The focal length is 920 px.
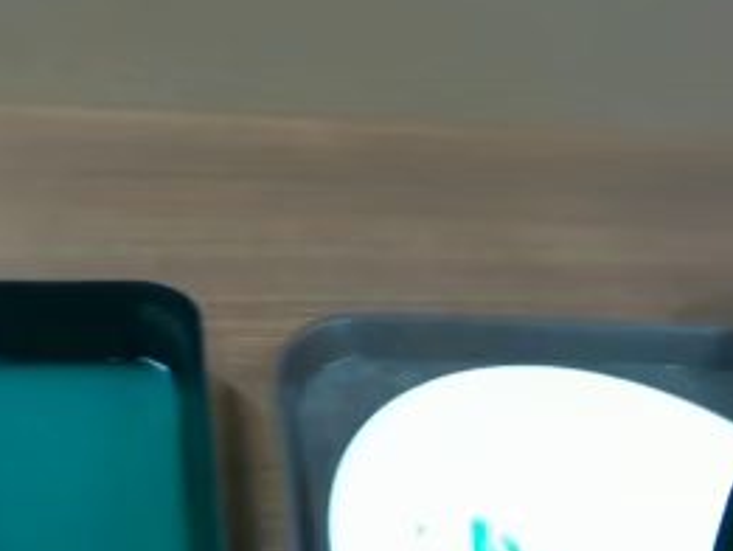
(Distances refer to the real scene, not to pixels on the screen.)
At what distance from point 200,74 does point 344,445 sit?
0.317 metres

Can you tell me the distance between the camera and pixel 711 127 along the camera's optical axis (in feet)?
2.253

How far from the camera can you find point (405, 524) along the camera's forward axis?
1.071 feet

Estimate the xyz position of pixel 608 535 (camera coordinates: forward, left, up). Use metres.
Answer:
(0.340, -0.083, -0.091)

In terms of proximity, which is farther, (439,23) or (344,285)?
(439,23)

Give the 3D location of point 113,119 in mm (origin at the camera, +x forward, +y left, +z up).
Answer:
(573, 165, 101)

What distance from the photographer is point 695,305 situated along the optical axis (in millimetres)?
488

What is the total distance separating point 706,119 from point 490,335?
0.355m

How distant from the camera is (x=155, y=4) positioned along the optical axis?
554mm

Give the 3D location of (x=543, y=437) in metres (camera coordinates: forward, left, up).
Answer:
(0.367, -0.066, -0.061)

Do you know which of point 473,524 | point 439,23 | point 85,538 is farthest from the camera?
point 439,23

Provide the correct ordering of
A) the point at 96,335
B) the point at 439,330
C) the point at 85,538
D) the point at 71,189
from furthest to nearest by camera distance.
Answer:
the point at 71,189 → the point at 439,330 → the point at 96,335 → the point at 85,538

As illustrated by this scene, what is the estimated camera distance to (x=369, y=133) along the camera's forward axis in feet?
2.003

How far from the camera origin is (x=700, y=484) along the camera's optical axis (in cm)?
35.9

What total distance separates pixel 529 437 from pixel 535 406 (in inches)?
0.51

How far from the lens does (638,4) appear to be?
619mm

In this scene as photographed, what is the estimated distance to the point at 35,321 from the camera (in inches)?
13.84

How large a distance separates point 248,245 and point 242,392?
0.114 m

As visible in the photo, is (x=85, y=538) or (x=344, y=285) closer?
(x=85, y=538)

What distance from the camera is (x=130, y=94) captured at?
584 mm

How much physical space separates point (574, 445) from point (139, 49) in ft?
1.205

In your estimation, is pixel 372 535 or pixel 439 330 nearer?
pixel 372 535

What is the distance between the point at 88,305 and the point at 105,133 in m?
0.233
